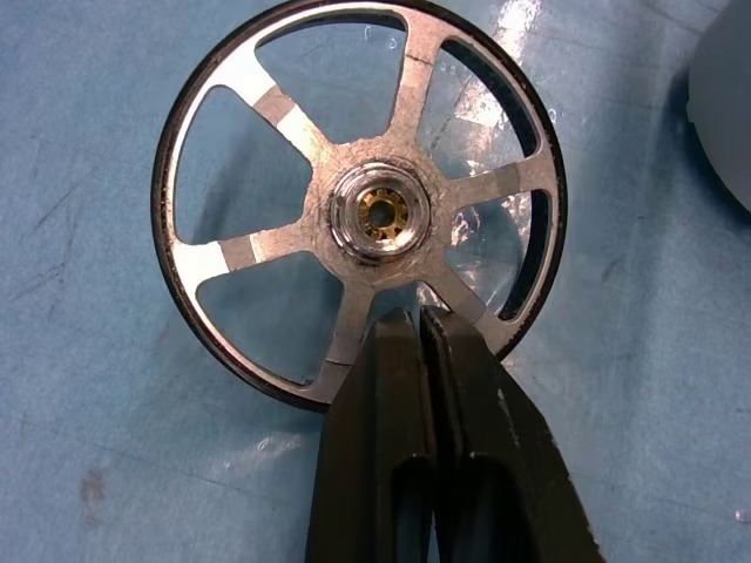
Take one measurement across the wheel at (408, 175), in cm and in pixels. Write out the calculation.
True size: about 8.6 cm
Edges: (157, 250), (554, 132)
Size in pixels = sqrt((554 - 157)^2 + (250 - 132)^2) = 414 px
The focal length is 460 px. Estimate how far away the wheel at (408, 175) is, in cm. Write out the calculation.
Depth = focal length * true size / size in pixels = 460 * 8.6 / 414 = 9.6 cm
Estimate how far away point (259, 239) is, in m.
0.096
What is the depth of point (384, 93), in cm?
13.6
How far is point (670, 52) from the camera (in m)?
0.138
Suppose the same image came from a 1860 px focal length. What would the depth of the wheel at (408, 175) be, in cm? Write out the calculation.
Depth = focal length * true size / size in pixels = 1860 * 8.6 / 414 = 38.6 cm
